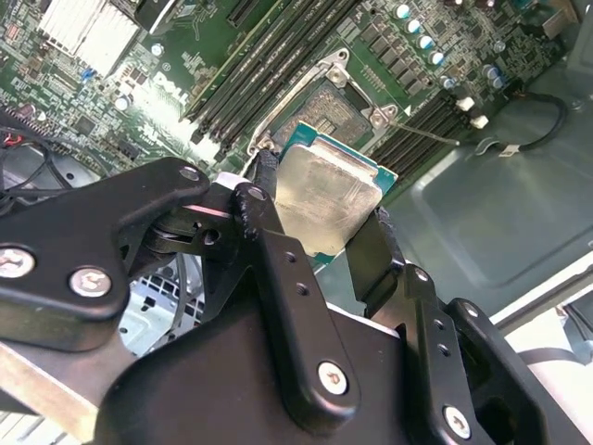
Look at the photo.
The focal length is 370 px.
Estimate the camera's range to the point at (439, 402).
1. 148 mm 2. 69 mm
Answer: 2
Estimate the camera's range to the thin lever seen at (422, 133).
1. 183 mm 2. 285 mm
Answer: 2
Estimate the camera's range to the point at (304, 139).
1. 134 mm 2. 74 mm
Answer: 1
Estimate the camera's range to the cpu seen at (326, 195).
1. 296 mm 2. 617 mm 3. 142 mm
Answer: 3
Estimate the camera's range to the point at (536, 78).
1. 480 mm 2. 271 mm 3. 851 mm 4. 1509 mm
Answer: 2
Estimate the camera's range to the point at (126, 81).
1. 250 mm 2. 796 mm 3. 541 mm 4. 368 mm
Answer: 1
